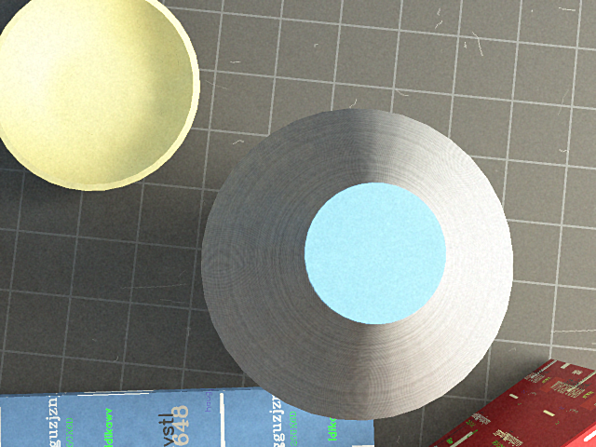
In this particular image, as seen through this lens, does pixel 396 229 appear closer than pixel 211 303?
Yes

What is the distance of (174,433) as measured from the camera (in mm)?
527

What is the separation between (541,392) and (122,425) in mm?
194

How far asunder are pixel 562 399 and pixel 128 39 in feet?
0.876

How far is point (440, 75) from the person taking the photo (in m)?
0.554

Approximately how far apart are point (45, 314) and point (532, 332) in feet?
0.779

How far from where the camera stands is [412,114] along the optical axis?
0.553 metres

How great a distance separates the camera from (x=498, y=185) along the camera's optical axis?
55.0 centimetres

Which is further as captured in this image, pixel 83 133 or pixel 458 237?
pixel 83 133

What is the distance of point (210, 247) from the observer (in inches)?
12.23

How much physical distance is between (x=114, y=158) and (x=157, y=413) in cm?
12.4

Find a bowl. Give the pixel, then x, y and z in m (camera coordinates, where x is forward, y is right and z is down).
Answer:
(96,89), at (0.550, -0.099, -0.066)

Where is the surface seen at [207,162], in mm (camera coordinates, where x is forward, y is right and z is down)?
(552, -45, -30)

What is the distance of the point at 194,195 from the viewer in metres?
0.551

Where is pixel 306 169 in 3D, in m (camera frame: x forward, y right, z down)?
(0.285, 0.002, -0.014)

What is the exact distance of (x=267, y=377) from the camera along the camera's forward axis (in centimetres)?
30.7

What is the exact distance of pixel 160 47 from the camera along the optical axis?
0.544 m

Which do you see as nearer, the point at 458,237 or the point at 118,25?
the point at 458,237
